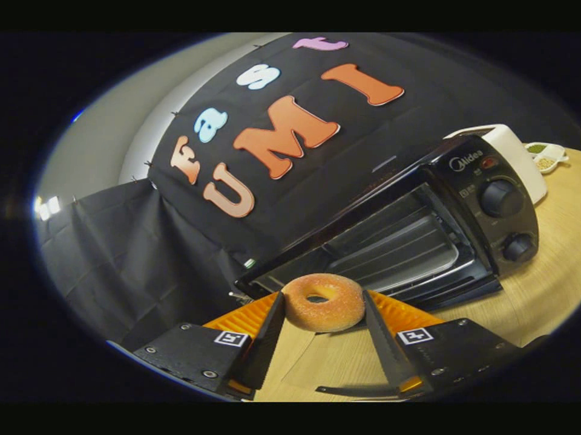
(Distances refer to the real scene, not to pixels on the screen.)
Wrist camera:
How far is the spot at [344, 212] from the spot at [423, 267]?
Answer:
12.6 cm
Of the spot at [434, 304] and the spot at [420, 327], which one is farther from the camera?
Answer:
the spot at [434, 304]
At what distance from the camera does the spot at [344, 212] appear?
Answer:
16.3 cm
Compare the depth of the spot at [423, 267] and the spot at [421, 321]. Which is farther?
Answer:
the spot at [423, 267]
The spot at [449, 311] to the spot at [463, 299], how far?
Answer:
2.7 cm
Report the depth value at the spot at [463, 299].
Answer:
12.9 cm
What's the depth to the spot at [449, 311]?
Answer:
14.3 cm
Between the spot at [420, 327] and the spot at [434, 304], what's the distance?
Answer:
14.5 cm
